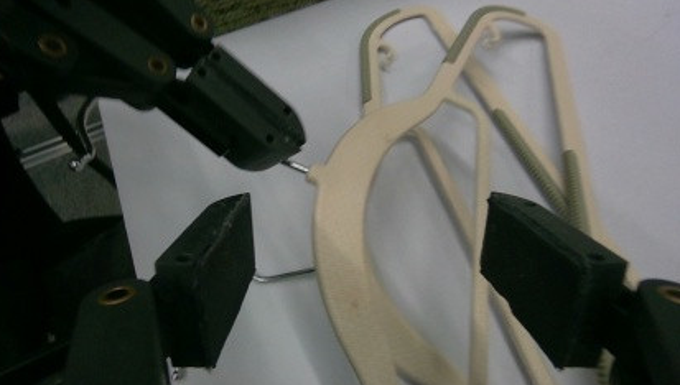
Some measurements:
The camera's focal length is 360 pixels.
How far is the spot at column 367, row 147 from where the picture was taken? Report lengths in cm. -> 14.2 cm
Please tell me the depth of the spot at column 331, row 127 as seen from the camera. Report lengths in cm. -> 22.1 cm
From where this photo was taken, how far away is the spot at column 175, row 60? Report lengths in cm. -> 11.4 cm
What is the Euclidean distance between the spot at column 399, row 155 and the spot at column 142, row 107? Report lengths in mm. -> 135 mm
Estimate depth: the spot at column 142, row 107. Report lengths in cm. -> 10.9 cm
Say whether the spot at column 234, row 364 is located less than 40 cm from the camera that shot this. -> Yep
